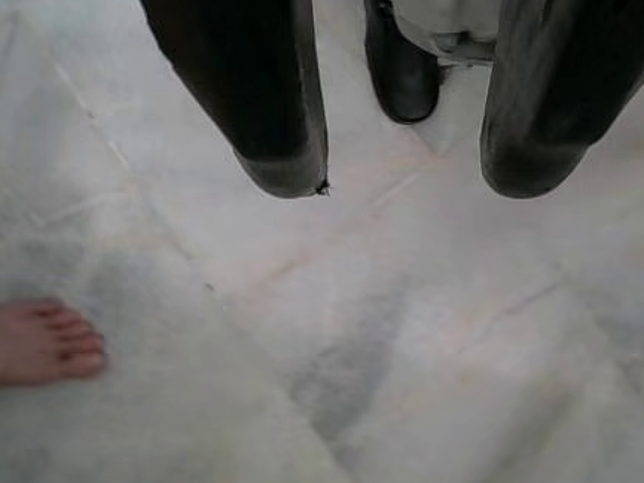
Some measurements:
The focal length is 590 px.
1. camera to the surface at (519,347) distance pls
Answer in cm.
Estimated at 63.7 centimetres.
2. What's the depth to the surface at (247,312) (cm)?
About 64.1 centimetres from the camera.
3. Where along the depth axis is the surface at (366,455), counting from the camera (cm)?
About 64.6 centimetres.
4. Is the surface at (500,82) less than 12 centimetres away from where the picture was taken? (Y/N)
Y
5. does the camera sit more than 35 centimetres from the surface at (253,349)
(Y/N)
Y
